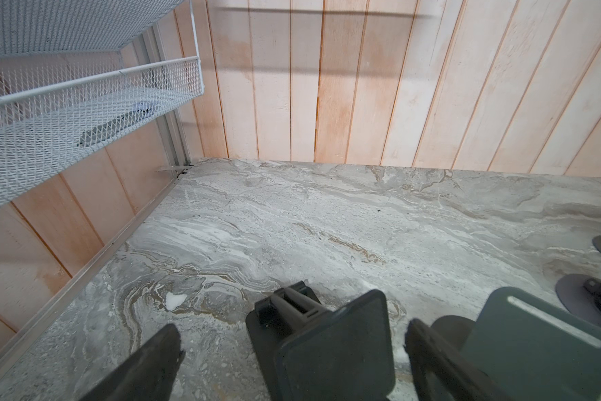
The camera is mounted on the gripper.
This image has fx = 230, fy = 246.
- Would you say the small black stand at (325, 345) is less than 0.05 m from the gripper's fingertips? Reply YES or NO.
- YES.
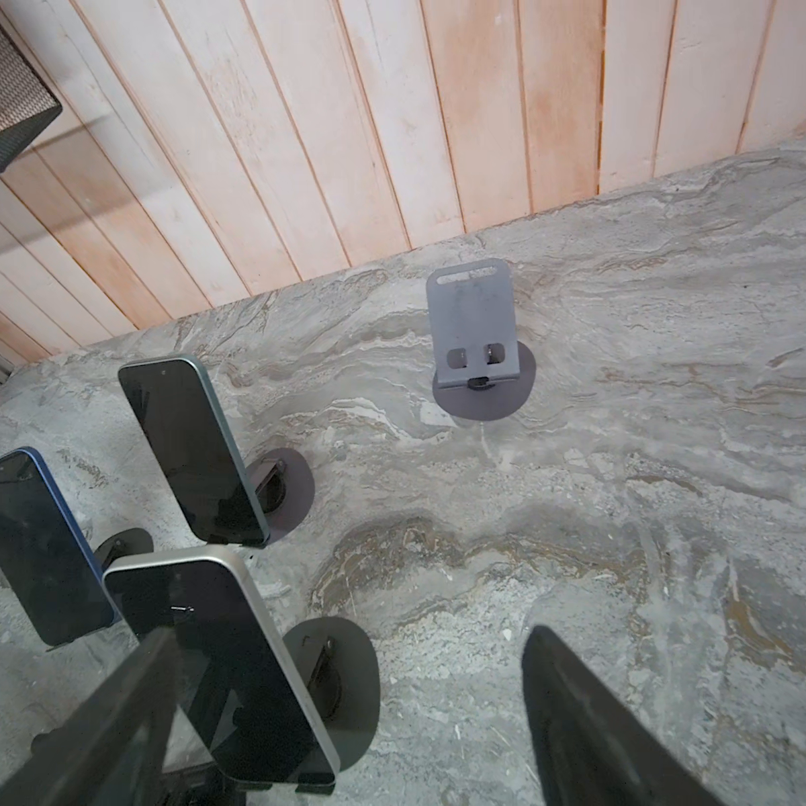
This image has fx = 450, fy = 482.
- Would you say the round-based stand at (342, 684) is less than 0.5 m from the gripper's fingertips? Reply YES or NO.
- YES.
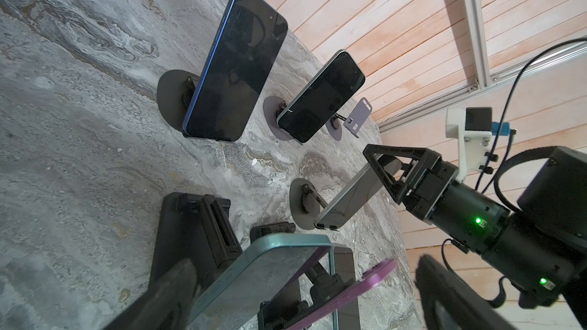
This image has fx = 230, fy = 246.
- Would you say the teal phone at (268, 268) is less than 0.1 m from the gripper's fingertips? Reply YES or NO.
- YES.
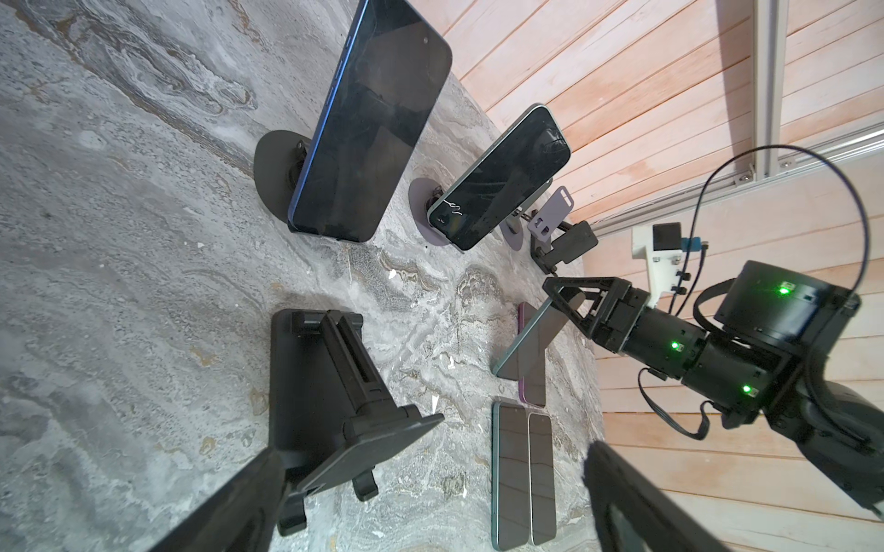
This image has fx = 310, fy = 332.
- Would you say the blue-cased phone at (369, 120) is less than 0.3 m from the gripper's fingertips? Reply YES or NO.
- YES.
